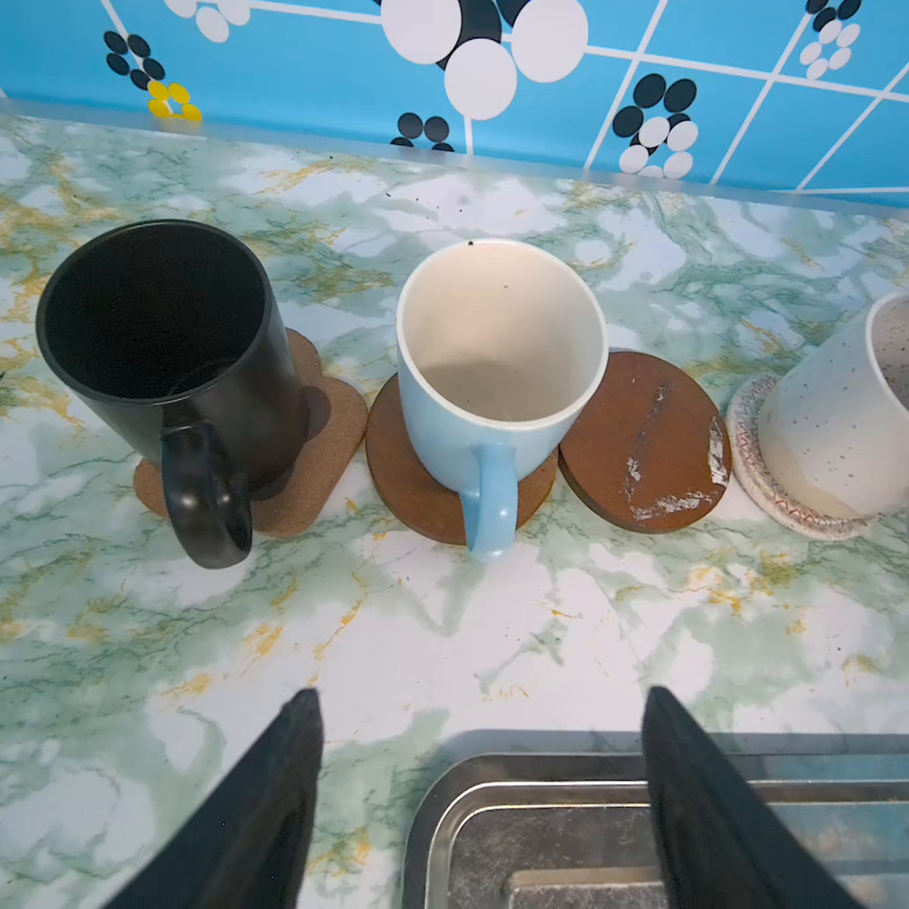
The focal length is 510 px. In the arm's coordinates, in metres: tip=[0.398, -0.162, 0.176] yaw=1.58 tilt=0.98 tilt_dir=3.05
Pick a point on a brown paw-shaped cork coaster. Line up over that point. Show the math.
Brown paw-shaped cork coaster: at (284, 506)
Where the gripper would land: (421, 721)
Offset right in the image ≈ -0.076 m
Offset up in the image ≈ 0.093 m
Image right, in the arm's axes = (cos(yaw), sin(yaw)) = (cos(1.58), sin(1.58)) = (-0.009, 1.000)
Image up, in the arm's axes = (-sin(yaw), cos(yaw)) = (-1.000, -0.009)
Move = offset right × image right + offset up × image up = -0.076 × (-0.009, 1.000) + 0.093 × (-1.000, -0.009) = (-0.092, -0.077) m
Goal = tip + move = (0.398, -0.162) + (-0.092, -0.077) = (0.306, -0.239) m
Distance to move = √((-0.092)² + (-0.077)²) = 0.120 m
Already lined up (within 0.02 m)? 0.120 ≥ 0.02, so no
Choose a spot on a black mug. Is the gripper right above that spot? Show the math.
Black mug: at (157, 320)
Where the gripper would land: (421, 721)
Offset right in the image ≈ -0.133 m
Offset up in the image ≈ 0.152 m
Image right, in the arm's axes = (cos(yaw), sin(yaw)) = (cos(1.58), sin(1.58)) = (-0.009, 1.000)
Image up, in the arm's axes = (-sin(yaw), cos(yaw)) = (-1.000, -0.009)
Move = offset right × image right + offset up × image up = -0.133 × (-0.009, 1.000) + 0.152 × (-1.000, -0.009) = (-0.151, -0.134) m
Goal = tip + move = (0.398, -0.162) + (-0.151, -0.134) = (0.247, -0.296) m
Distance to move = √((-0.151)² + (-0.134)²) = 0.202 m
Lined up (within 0.02 m)? 0.202 ≥ 0.02, so no
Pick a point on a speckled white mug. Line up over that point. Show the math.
Speckled white mug: at (865, 399)
Where the gripper would land: (421, 721)
Offset right in the image ≈ 0.189 m
Offset up in the image ≈ 0.118 m
Image right, in the arm's axes = (cos(yaw), sin(yaw)) = (cos(1.58), sin(1.58)) = (-0.009, 1.000)
Image up, in the arm's axes = (-sin(yaw), cos(yaw)) = (-1.000, -0.009)
Move = offset right × image right + offset up × image up = 0.189 × (-0.009, 1.000) + 0.118 × (-1.000, -0.009) = (-0.120, 0.188) m
Goal = tip + move = (0.398, -0.162) + (-0.120, 0.188) = (0.278, 0.026) m
Distance to move = √((-0.120)² + 0.188²) = 0.223 m
Already lined up (within 0.02 m)? 0.223 ≥ 0.02, so no
